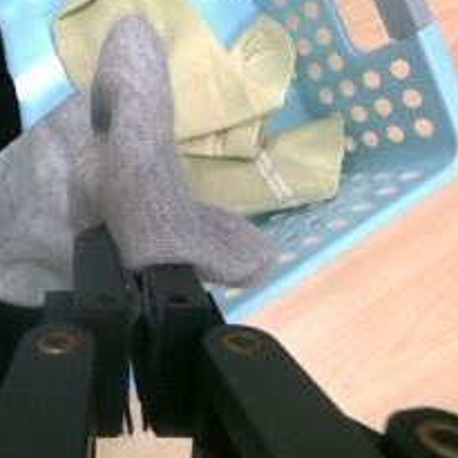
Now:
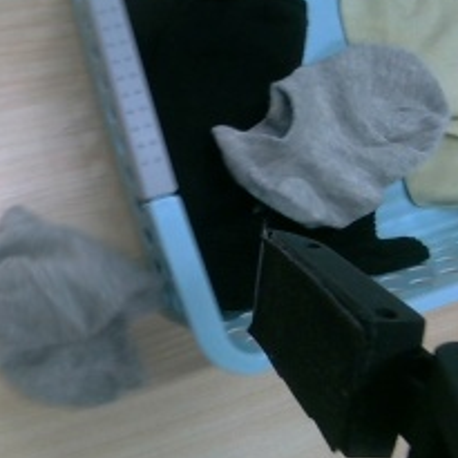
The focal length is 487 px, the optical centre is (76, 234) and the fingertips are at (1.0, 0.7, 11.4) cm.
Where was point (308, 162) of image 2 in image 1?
[36, 239]
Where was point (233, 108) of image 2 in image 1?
out of view
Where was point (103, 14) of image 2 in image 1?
out of view
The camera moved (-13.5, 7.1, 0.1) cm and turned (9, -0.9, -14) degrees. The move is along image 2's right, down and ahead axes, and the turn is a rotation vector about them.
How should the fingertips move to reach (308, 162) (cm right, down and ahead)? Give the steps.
Match in image 1: (36, 239)
Lens distortion: small
Corrected for the turn = (36, 239) rotated by (-9, 0.9, 14) degrees = (34, 306)
Shift in x = 34 − 308 = -274 px
Pixels from centre = 34 − 76 = -42 px
Depth = (focal length × move right − pixels from centre × move ahead) / shift = (487 × (-13.5) − (-42) × 0.1) / (-274) = (-6574.5 − (-4.2)) / (-274) = -6570.3 / (-274) = 24.0 cm
Right of the camera = (x − centre x) × depth / focal length = (308 − 76) × 24.0 / 487 = 11.4 cm
Down from the camera = (y − centre y) × depth / focal length = (162 − 234) × 24.0 / 487 = -3.5 cm
Offset = (right, down, depth) − fingertips = (11.4, -3.5, 24.0) − (1.0, 0.7, 11.4) = (10.4, -4.2, 12.6) cm
Would the fingertips close on that exact spot? no
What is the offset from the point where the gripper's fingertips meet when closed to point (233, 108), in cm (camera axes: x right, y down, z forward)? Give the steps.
Match in image 1: out of view, so can't triangulate
Depth ≈ 24.5 cm
Right of the camera = (x − centre x) × depth / focal length = (233 − 76) × 24.5 / 487 = 7.9 cm
Down from the camera = (y − centre y) × depth / focal length = (108 − 234) × 24.5 / 487 = -6.3 cm
Offset = (right, down, depth) − fingertips = (7.9, -6.3, 24.5) − (1.0, 0.7, 11.4) = (6.9, -7.0, 13.1) cm
Would the fingertips close on that exact spot? no
